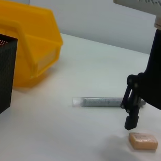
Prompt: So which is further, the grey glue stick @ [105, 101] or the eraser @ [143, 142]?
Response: the grey glue stick

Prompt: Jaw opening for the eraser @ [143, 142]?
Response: 22 mm

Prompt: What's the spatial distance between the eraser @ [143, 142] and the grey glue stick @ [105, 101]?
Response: 109 mm

